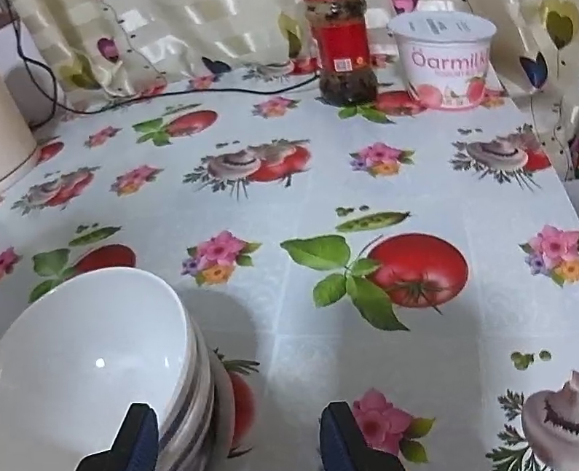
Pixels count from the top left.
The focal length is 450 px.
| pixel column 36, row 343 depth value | 7.4 in |
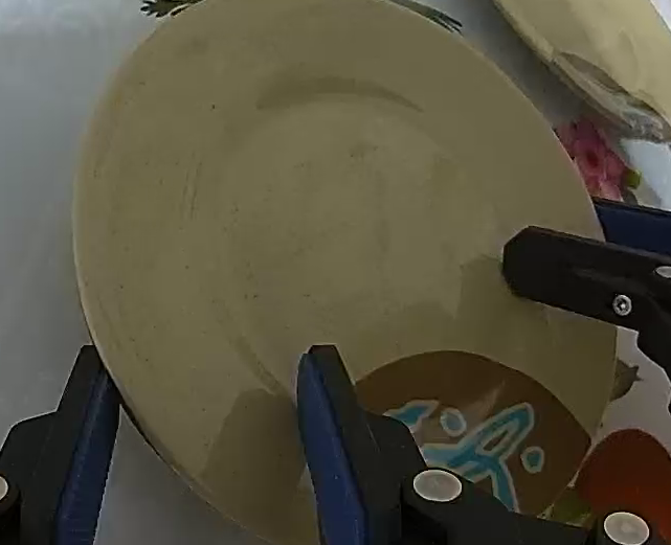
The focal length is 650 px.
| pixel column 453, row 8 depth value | 9.8 in |
